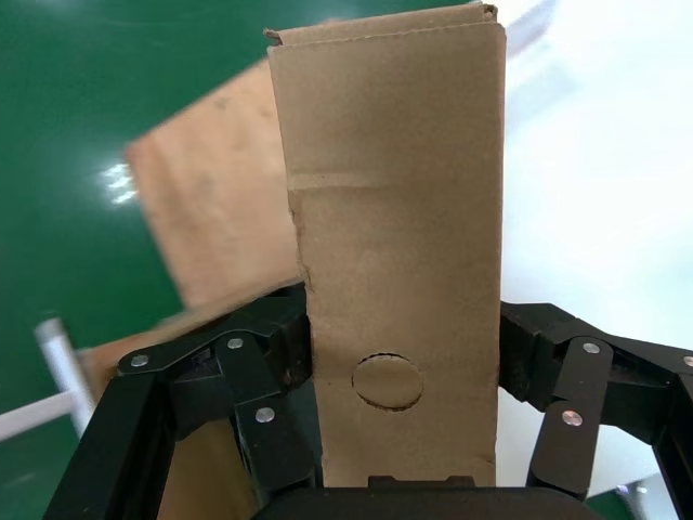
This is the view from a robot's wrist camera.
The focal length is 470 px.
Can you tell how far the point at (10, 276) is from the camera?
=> 80.6 centimetres
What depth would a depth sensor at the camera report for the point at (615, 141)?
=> 52.3 centimetres
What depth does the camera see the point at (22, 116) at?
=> 77.2 centimetres
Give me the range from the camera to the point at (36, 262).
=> 79.7 centimetres
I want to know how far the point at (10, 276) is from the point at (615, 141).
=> 93.4 centimetres
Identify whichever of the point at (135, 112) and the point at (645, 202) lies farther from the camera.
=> The point at (135, 112)
